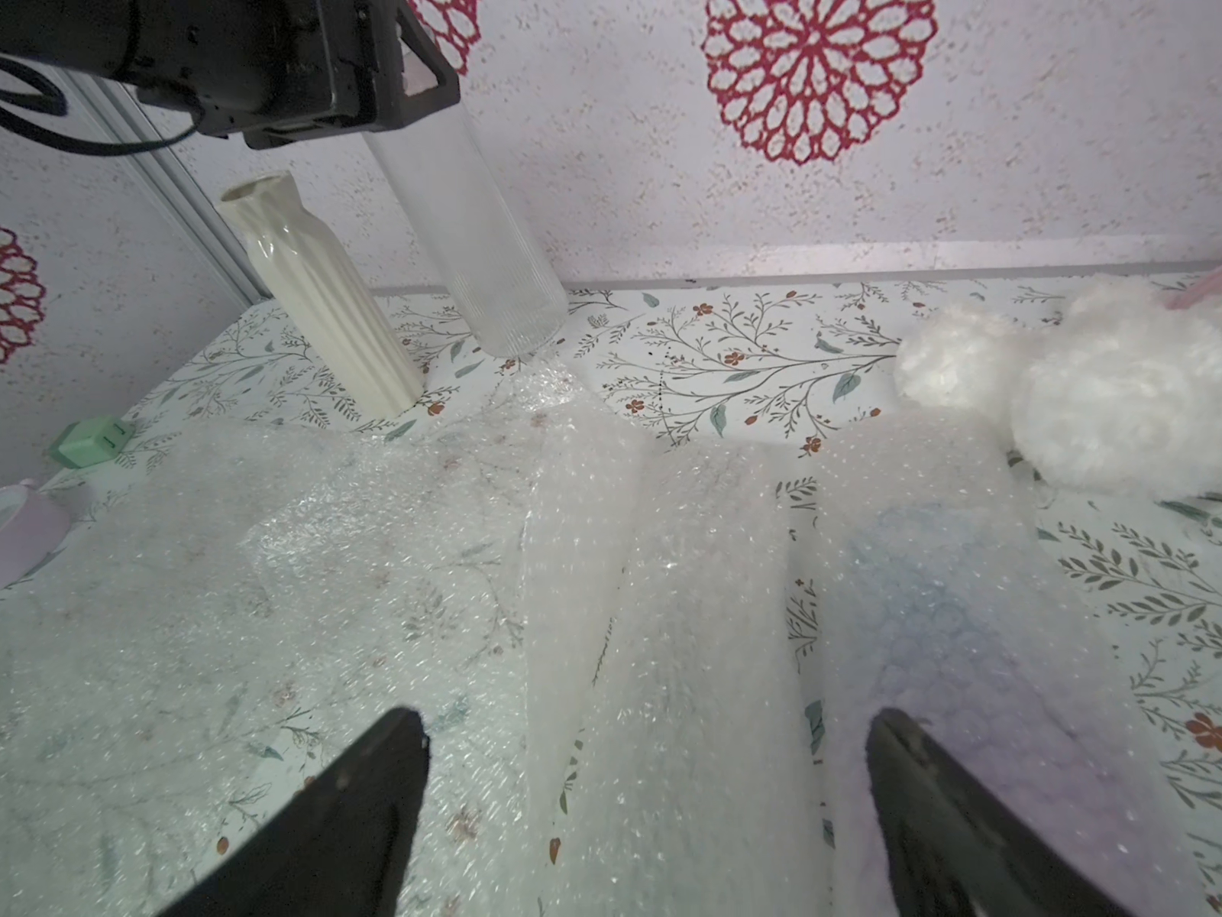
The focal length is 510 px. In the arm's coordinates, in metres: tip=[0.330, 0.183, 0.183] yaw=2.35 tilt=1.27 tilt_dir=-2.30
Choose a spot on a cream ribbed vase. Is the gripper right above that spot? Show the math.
Cream ribbed vase: pixel (315, 293)
Going straight down, the gripper lands at: (712, 849)
Offset right in the image: about -0.259 m
Offset up in the image: about 0.311 m
Image right, in the arm's axes = (cos(yaw), sin(yaw)) = (cos(2.35), sin(2.35)) = (-0.703, 0.711)
Image up, in the arm's axes = (-sin(yaw), cos(yaw)) = (-0.711, -0.703)
Move = offset right * image right + offset up * image up = -0.259 * (-0.703, 0.711) + 0.311 * (-0.711, -0.703) = (-0.039, -0.403) m
Goal = tip + move = (0.330, 0.183) + (-0.039, -0.403) = (0.291, -0.220) m
Length of the move = sqrt((-0.039)^2 + (-0.403)^2) = 0.405 m
Lined up (within 0.02 m)? 0.405 >= 0.02, so no
